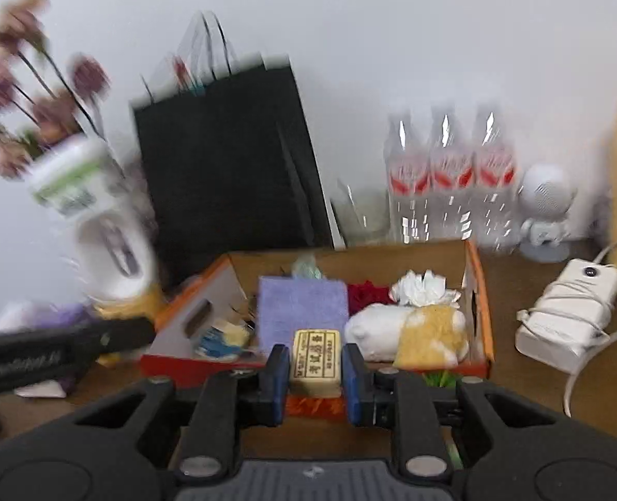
Q: Where along the depth axis is the surface at x=313, y=229, counting from the camera? Measure in inches. Number only.
A: 21.8
Q: I want the depth gap: how far behind the surface at x=204, y=442 is the white power adapter near x=568, y=314? Measure in inches. Number only.
A: 9.4
Q: When you look at this picture and think about how far things are from the camera, which would you say is nearer, the surface at x=242, y=250 or the surface at x=435, y=288?
A: surface at x=435, y=288
Q: Determine whether the surface at x=437, y=157 is located at a distance greater than 40 in from the camera.
A: No.
Q: Compute the depth of the surface at x=416, y=141 in camera coordinates. Measure in inches. Number only.
A: 19.8
